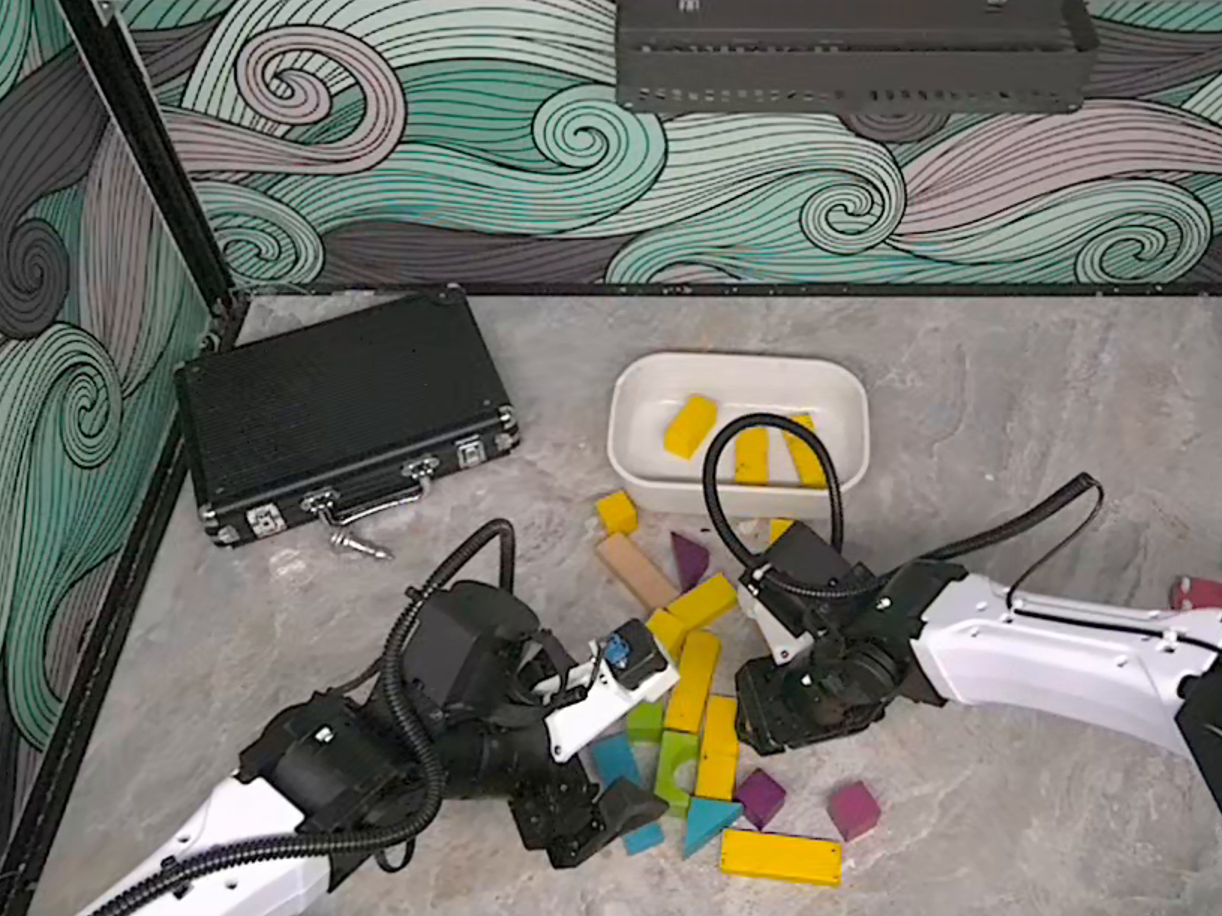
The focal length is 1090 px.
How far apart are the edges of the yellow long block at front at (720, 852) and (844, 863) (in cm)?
9.5
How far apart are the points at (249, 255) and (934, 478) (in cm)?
80.3
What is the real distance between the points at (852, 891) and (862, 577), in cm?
27.2
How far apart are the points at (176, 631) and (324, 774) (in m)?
0.504
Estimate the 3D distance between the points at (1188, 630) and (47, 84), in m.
0.993
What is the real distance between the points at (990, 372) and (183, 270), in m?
0.892
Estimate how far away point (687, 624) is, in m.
0.952
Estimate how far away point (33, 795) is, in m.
0.922
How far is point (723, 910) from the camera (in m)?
0.817
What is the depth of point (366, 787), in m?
0.542
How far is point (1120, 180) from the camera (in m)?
1.172
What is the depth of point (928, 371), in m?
1.168
